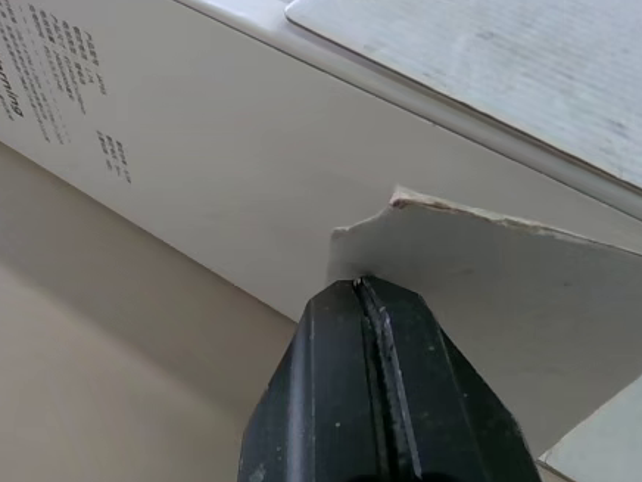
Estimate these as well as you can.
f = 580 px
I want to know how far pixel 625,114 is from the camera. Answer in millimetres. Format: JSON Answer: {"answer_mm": 88}
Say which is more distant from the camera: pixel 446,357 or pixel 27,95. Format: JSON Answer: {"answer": "pixel 27,95"}
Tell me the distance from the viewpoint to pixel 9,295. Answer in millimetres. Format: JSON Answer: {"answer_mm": 155}
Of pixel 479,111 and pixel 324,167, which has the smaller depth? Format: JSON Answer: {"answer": "pixel 479,111"}
